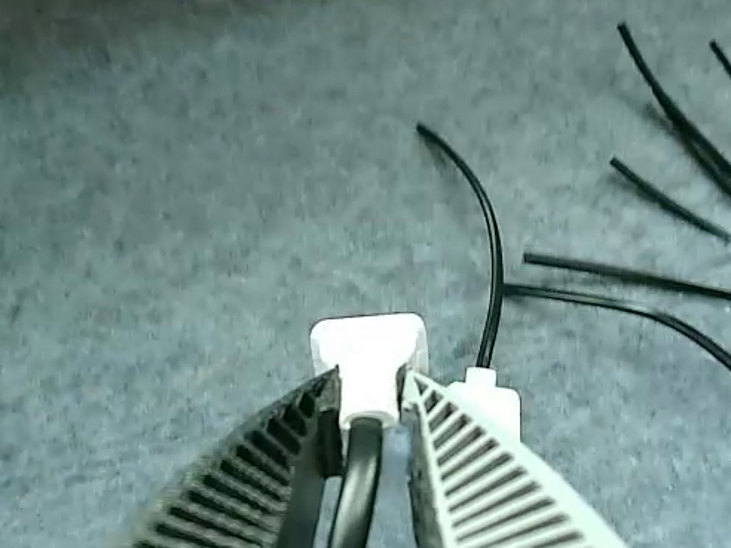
Find a white outlet socket and give the pixel. Write "missing" for anything that's not in the picture.
Answer: (x=494, y=395)
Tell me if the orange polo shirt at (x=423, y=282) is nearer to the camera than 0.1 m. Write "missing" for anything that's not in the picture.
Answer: missing
What's the depth to the surface at (x=250, y=296)?
Answer: Estimated at 0.284 m.
Locate a grey desk and estimate the distance from the camera (meters). Write "missing" for anything that's not in the picture.
Answer: (x=140, y=159), 0.310 m
